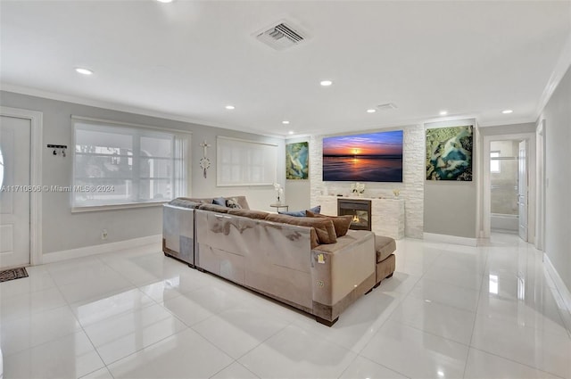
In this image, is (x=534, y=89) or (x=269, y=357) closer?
(x=269, y=357)

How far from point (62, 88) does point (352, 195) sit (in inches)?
226

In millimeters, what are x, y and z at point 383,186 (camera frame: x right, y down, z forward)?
(2259, -62, 6312)

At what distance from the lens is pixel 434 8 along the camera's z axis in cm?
192

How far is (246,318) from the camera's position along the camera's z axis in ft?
8.25

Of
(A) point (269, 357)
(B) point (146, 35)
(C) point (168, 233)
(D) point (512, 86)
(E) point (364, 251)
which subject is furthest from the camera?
(C) point (168, 233)

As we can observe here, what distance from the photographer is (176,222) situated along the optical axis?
4180 mm

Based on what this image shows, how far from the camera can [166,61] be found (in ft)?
9.39

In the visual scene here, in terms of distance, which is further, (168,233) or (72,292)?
(168,233)

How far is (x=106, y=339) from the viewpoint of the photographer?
220 centimetres

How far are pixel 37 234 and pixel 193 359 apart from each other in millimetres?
3623

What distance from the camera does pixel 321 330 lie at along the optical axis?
2322 millimetres

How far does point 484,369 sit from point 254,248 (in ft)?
6.85

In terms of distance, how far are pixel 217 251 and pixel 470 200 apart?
15.7ft

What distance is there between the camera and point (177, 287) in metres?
3.21

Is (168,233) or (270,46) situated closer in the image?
(270,46)

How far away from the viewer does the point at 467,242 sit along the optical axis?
5.28 metres

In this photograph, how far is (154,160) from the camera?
523cm

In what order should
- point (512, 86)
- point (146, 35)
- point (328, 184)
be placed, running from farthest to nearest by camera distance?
point (328, 184), point (512, 86), point (146, 35)

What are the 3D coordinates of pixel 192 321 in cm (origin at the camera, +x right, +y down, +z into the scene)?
(-84, 119, 246)

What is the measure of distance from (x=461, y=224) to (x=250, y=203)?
474cm

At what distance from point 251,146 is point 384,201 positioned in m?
3.55

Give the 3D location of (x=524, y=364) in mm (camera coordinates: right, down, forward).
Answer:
(1661, 1217, 1900)
